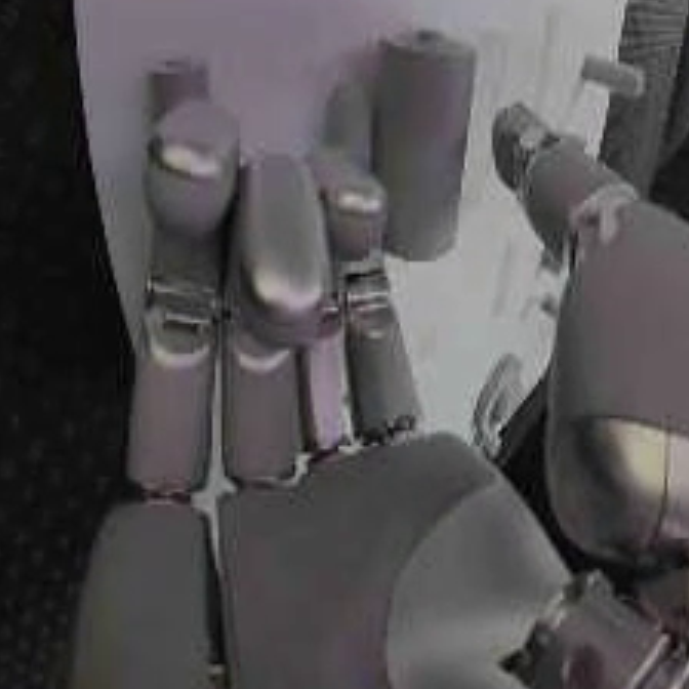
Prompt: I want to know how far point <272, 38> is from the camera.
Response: 106 millimetres

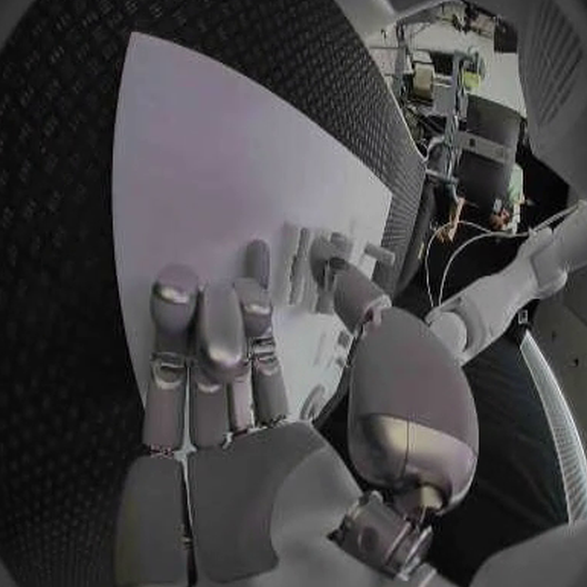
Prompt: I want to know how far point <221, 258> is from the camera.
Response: 120 millimetres

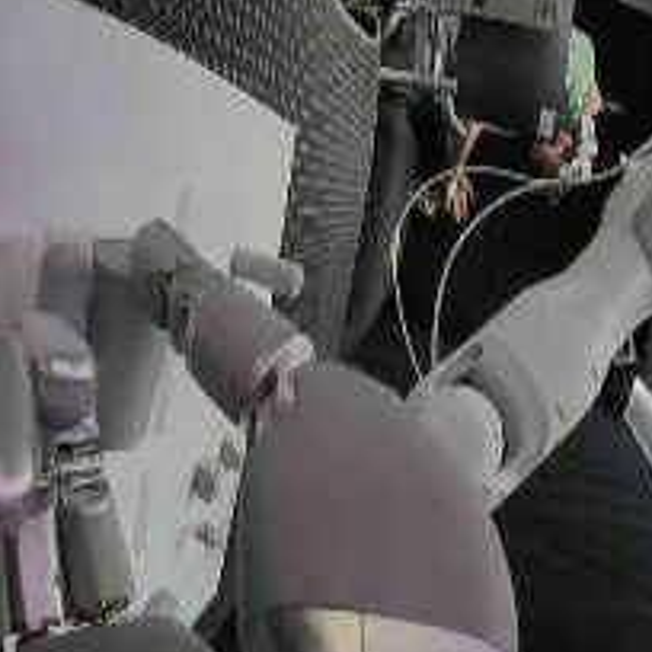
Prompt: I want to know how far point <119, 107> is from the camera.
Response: 147 millimetres

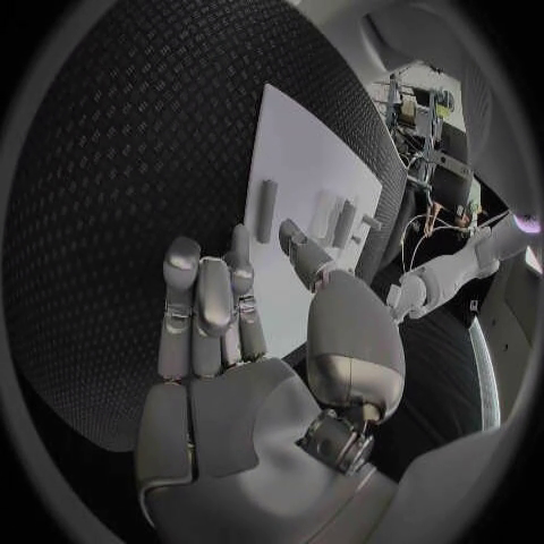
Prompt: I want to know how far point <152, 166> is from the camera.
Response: 85 millimetres

